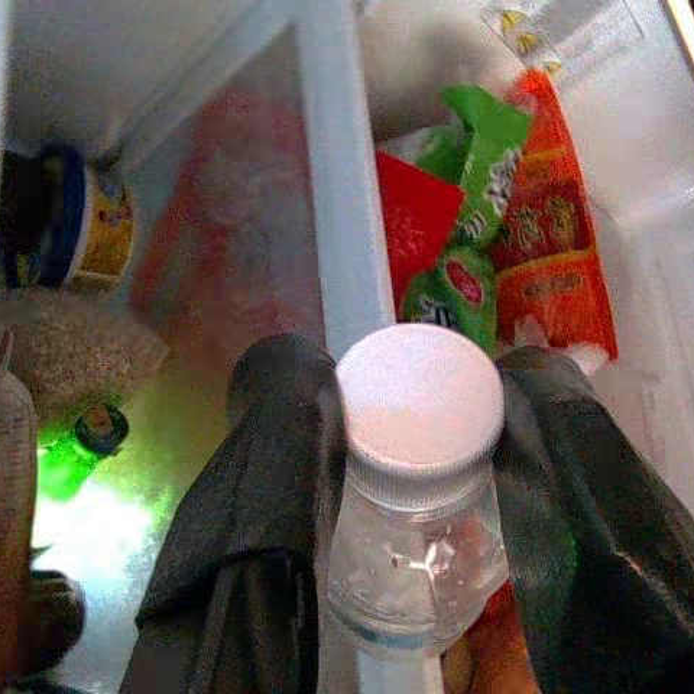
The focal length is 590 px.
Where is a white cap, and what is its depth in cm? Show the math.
Pixel: (420, 386)
Opposite edges: (413, 324), (433, 508)
Size in the image = √((433 - 413)² + (508 - 324)²) = 185 px
Physical size ≈ 2.9 cm
Distance from the camera = focal length · physical size / size in the image = 590 · 2.9 / 185 = 9.2 cm
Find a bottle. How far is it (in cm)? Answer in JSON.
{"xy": [417, 557], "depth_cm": 11.4}
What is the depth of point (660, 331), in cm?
63.2
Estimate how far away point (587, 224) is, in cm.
39.0
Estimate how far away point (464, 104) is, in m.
0.356
